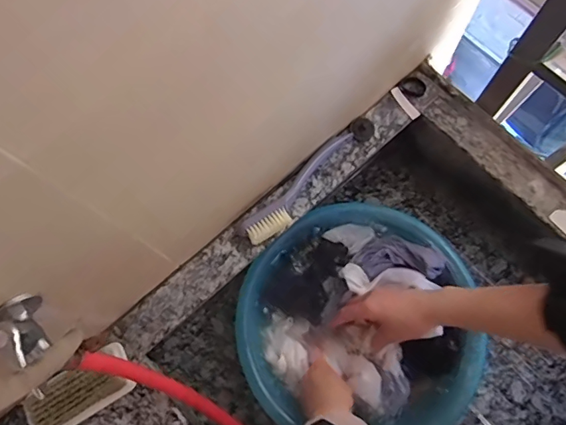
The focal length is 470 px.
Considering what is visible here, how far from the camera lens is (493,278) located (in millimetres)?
819

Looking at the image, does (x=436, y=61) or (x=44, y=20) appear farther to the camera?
(x=436, y=61)

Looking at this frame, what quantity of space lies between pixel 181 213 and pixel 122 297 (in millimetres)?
138

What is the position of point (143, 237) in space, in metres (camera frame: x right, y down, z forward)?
(-0.192, 0.033, 0.650)

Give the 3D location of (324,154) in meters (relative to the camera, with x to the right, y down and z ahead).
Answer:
(0.063, -0.089, 0.716)

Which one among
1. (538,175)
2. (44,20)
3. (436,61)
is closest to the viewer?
(44,20)

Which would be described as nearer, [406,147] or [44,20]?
[44,20]

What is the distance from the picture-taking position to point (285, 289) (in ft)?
2.377

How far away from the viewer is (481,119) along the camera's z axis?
0.723 m

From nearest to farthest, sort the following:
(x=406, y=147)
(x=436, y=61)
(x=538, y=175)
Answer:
(x=538, y=175) → (x=436, y=61) → (x=406, y=147)

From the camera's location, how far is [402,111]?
73.3 cm

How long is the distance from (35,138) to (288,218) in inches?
13.07

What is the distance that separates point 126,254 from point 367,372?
0.377 meters

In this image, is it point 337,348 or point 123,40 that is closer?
point 123,40

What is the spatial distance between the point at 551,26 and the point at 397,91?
0.241 metres

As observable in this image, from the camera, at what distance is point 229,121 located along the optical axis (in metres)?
0.669

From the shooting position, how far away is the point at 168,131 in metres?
0.638

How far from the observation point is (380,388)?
0.687 metres

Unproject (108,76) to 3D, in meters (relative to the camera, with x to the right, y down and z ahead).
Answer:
(-0.213, -0.166, 0.565)

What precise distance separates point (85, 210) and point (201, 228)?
16.4 centimetres

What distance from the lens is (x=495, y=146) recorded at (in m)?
0.711

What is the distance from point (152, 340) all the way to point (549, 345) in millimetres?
477

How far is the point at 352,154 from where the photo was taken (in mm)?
715
